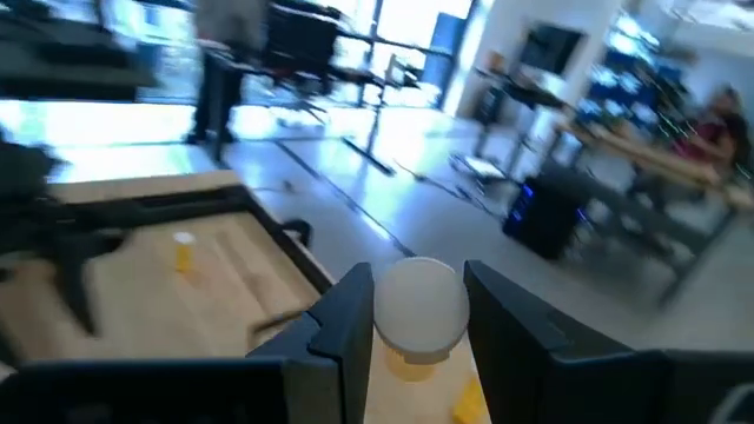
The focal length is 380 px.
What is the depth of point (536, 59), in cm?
313.4
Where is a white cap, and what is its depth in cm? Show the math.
Pixel: (420, 290)
Opposite edges: (421, 258), (421, 363)
Span in the image = 363 − 258 = 105 px
Physical span ≈ 2.6 cm
Depth = focal length × physical span / span in the image = 380 × 2.6 / 105 = 9.4 cm
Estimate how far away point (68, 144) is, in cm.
240.3
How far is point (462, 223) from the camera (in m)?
2.875
